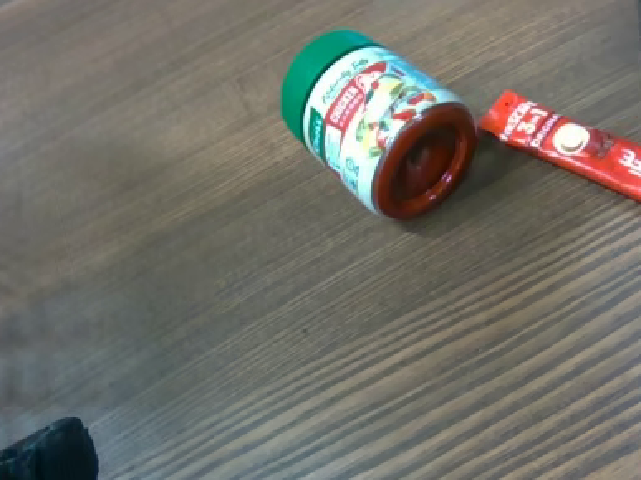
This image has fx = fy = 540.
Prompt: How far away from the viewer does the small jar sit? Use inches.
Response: Looks like 9.0 in.

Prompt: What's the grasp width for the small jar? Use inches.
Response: Just about 2.3 in.

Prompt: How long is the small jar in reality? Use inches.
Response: I'd put the small jar at 3.9 in.

